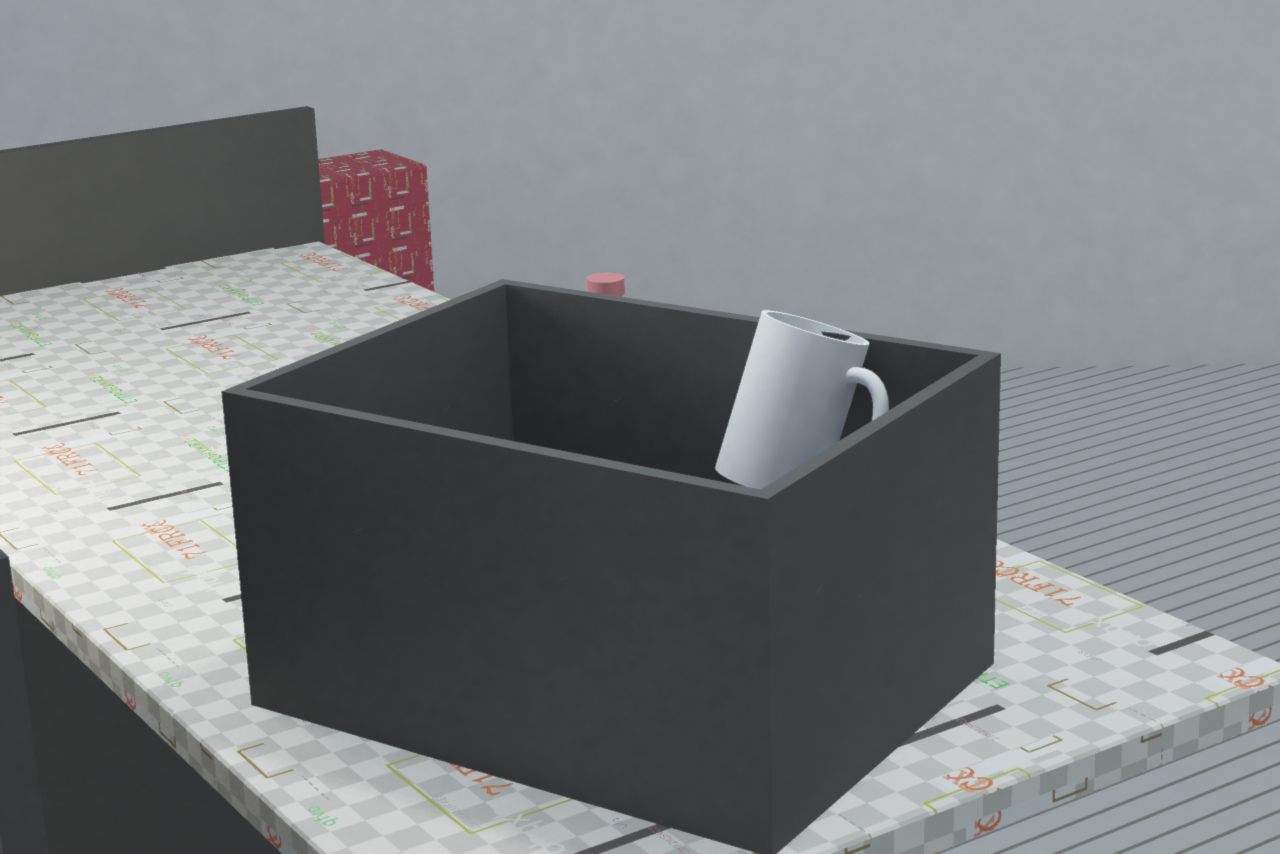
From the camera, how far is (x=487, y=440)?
1326 mm

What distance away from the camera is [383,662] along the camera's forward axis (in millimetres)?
1422

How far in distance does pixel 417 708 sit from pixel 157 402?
31.52 inches

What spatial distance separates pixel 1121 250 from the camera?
193.80 inches

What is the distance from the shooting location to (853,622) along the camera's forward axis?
1335 millimetres

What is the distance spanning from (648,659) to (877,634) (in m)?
0.153

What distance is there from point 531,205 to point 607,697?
368.6 cm

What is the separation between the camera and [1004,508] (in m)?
4.211

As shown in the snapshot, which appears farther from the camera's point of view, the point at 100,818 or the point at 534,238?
the point at 534,238

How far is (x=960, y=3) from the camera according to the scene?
15.631ft

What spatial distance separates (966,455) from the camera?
1.436 m

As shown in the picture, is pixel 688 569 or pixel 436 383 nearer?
pixel 688 569

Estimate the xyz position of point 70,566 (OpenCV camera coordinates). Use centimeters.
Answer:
(-44.0, 10.8, 174.4)

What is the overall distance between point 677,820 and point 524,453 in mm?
234

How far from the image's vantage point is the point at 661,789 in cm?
132.4

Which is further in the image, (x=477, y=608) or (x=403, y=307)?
(x=403, y=307)

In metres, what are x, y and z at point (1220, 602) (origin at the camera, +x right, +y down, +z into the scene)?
(0.971, 0.293, 3.774)
